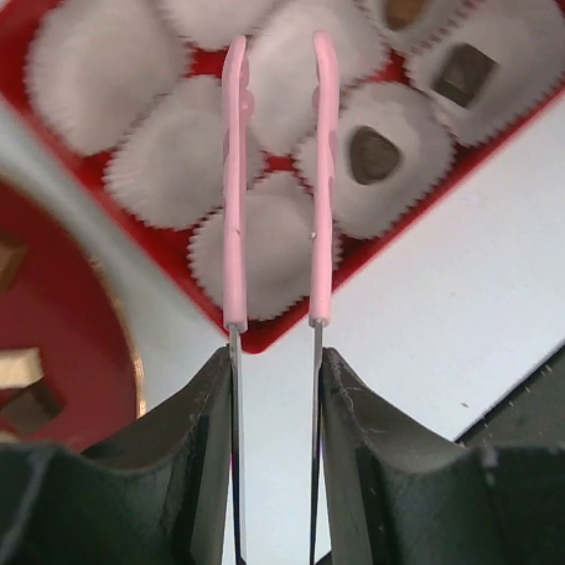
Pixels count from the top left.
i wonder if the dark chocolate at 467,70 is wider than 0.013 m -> Yes.
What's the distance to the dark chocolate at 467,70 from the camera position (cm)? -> The camera sees the dark chocolate at 467,70 at a depth of 26.3 cm.
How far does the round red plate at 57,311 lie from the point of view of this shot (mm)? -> The z-distance from the camera to the round red plate at 57,311 is 299 mm.
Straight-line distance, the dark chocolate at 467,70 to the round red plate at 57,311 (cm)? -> As the crow flies, the dark chocolate at 467,70 to the round red plate at 57,311 is 27.8 cm.
